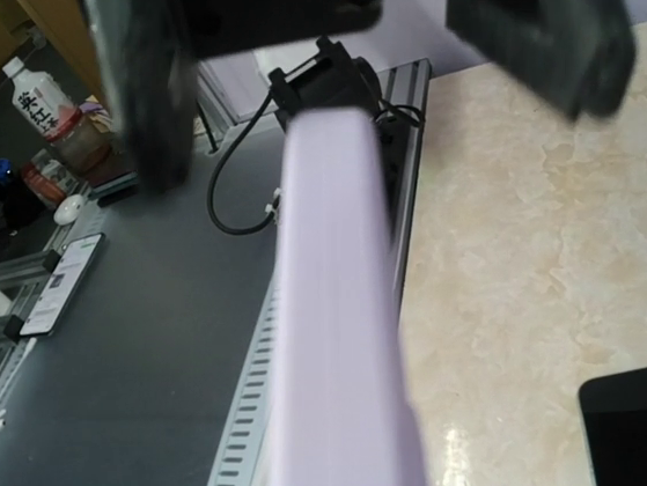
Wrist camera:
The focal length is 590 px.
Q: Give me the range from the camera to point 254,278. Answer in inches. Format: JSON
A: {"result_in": 22.1}
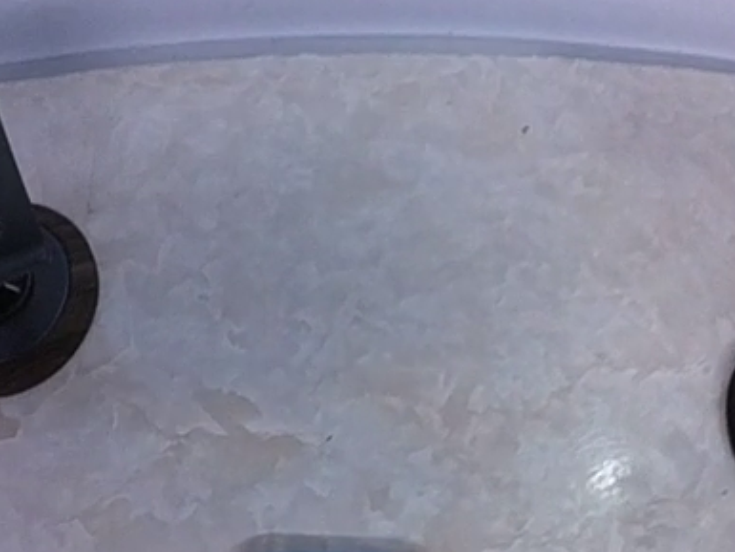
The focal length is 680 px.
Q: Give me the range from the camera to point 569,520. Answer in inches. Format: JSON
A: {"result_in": 10.6}
